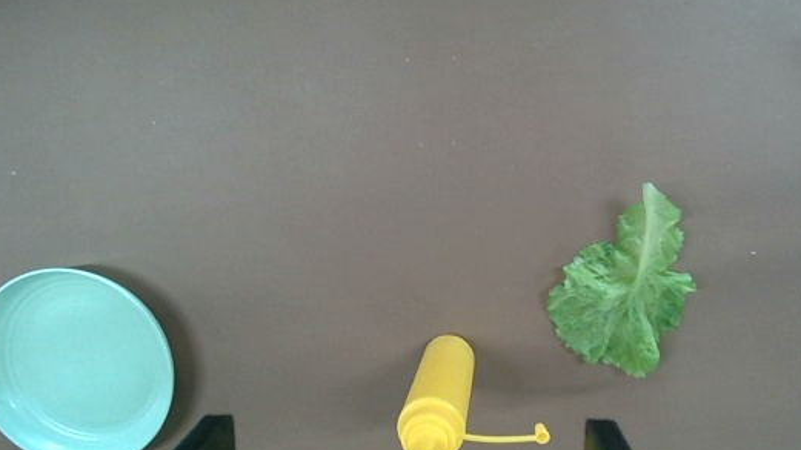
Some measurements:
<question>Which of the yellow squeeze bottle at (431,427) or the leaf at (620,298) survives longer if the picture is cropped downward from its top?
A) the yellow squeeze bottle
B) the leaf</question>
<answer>A) the yellow squeeze bottle</answer>
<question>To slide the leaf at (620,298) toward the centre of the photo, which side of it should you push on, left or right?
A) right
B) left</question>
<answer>A) right</answer>
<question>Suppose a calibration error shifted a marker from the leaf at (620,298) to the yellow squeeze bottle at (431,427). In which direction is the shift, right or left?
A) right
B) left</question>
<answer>B) left</answer>
